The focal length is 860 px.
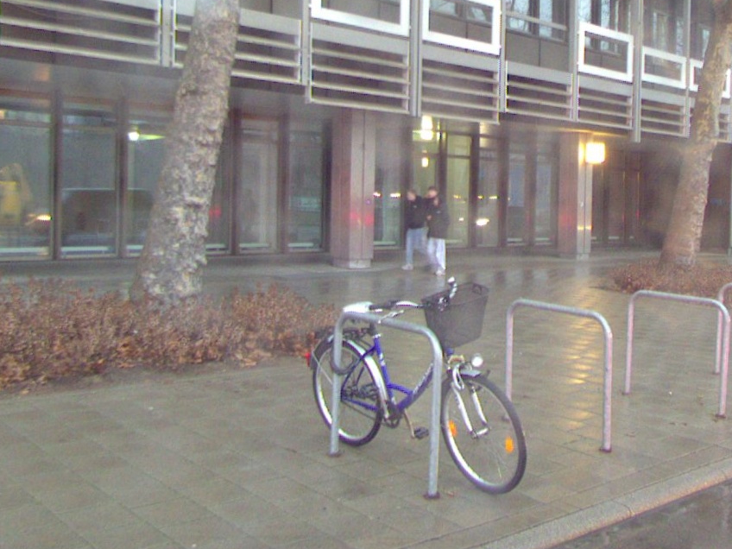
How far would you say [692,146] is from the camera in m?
15.0

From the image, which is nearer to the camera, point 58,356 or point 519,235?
point 58,356

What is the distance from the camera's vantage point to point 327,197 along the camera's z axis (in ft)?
65.5

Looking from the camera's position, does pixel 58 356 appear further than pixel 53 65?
No

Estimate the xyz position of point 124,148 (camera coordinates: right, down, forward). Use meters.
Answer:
(-4.60, -2.34, 16.63)

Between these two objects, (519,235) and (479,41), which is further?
(519,235)

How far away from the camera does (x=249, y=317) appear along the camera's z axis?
7910 mm

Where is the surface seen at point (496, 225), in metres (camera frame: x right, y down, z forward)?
(3.76, -1.35, 24.22)

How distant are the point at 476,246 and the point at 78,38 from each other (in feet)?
42.2

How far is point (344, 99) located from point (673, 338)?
7384 millimetres

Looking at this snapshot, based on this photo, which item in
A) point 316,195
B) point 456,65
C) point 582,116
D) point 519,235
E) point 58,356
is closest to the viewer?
point 58,356

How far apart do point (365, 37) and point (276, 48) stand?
1.59m

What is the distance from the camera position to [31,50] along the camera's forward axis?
1243 cm

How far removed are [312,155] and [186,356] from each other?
637 inches

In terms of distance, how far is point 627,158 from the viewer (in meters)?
27.7

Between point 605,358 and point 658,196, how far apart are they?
21407 millimetres

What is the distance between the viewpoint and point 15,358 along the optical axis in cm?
681

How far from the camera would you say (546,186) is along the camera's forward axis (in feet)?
89.9

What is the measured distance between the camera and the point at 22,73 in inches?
553

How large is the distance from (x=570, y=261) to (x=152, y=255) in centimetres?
1338

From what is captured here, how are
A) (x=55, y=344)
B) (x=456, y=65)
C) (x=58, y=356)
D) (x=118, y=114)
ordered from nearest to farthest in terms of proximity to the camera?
1. (x=58, y=356)
2. (x=55, y=344)
3. (x=118, y=114)
4. (x=456, y=65)

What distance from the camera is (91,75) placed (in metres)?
14.2

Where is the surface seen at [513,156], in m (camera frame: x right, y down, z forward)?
(4.26, -3.27, 24.24)
